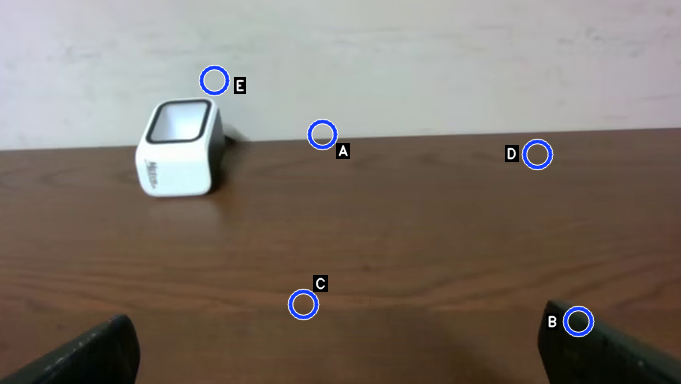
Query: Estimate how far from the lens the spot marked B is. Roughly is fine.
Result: 0.08 metres
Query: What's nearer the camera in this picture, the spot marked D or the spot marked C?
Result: the spot marked C
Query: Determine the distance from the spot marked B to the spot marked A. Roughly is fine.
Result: 0.53 metres
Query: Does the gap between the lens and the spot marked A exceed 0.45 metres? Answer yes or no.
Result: yes
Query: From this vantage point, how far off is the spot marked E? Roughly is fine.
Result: 0.56 metres
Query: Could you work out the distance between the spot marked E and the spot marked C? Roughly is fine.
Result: 0.37 metres
